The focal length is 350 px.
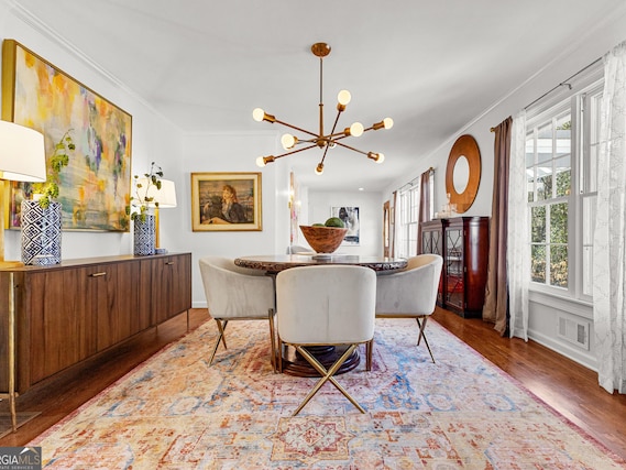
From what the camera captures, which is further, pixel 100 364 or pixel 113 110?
pixel 113 110

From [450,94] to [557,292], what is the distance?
218 centimetres

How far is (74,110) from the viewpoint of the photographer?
2.78 m

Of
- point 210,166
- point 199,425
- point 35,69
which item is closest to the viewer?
point 199,425

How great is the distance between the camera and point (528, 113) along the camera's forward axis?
333 cm

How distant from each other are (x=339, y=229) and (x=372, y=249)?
8.97m

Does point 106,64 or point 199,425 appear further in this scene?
point 106,64

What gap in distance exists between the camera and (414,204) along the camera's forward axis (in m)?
7.82

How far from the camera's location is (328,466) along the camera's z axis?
4.80 ft

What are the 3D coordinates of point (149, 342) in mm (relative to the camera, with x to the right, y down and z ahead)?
(-1521, 1004, 3324)

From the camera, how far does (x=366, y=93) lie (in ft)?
11.9

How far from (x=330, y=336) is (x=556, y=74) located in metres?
2.95

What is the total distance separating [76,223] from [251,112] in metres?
2.27

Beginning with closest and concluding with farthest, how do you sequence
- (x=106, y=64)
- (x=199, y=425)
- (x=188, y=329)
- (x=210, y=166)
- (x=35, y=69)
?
(x=199, y=425) → (x=35, y=69) → (x=106, y=64) → (x=188, y=329) → (x=210, y=166)

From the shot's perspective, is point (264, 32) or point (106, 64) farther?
point (106, 64)

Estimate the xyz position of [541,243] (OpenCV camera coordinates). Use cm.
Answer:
(216, 8, 325)

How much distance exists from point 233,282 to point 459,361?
71.0 inches

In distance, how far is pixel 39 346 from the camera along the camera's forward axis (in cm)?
188

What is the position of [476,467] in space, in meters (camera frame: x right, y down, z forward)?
(0.68, 0.96, 1.44)

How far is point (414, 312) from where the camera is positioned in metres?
2.54

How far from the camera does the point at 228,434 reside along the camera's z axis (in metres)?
1.72

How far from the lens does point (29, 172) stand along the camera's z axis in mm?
1873

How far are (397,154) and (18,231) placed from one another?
5.49 metres
